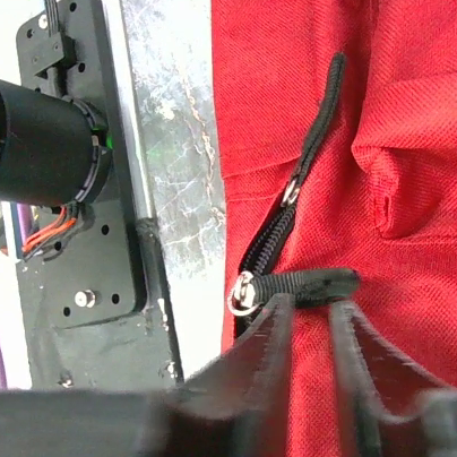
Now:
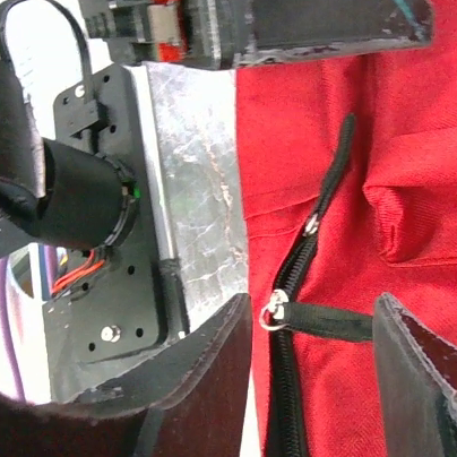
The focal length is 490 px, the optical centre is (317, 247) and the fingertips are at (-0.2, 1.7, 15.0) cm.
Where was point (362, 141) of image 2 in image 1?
[356, 88]
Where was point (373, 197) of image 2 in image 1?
[364, 160]
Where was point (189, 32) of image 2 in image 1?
out of view
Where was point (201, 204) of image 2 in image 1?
[181, 156]
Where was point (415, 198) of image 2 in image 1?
[417, 162]
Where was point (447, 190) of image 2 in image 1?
[456, 154]
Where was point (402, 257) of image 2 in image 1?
[398, 233]
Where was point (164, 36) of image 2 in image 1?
out of view
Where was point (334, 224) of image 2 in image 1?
[318, 191]
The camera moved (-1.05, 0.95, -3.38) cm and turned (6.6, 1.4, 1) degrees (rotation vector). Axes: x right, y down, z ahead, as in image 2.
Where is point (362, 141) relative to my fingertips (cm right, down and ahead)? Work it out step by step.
Match in image 1: (356, 88)
Lens distortion: small
With the camera's turn undone = (356, 88) rotated by (-6.6, -1.4, -1) degrees = (341, 148)
Parallax in x = 341 - 362 = -21 px
Pixels from centre = 341 - 317 = 24 px
Depth = (focal length * move right - pixels from centre * move ahead) / parallax = (490 * (-1.05) - 24 * (-3.38)) / (-21) = (-514.5 - (-81.12)) / (-21) = -433.38 / (-21) = 20.6 cm
Right of the camera = (x - centre x) * depth / focal length = (362 - 317) * 20.6 / 490 = 1.9 cm
Down from the camera = (y - centre y) * depth / focal length = (141 - 247) * 20.6 / 490 = -4.5 cm
From the fingertips = (right, down, depth) - fingertips = (1.9, -4.5, 20.6) - (-0.2, 1.7, 15.0) = (2.1, -6.2, 5.6) cm
Would closing now pinch that exact spot? no
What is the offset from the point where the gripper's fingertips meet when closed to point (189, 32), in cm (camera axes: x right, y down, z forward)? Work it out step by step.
Match in image 1: out of view, so can't triangulate
Depth by eye: about 13.4 cm
Right of the camera = (x - centre x) * depth / focal length = (189 - 317) * 13.4 / 490 = -3.5 cm
Down from the camera = (y - centre y) * depth / focal length = (32 - 247) * 13.4 / 490 = -5.9 cm
From the fingertips = (right, down, depth) - fingertips = (-3.5, -5.9, 13.4) - (-0.2, 1.7, 15.0) = (-3.3, -7.6, -1.6) cm
Would closing now pinch that exact spot? no
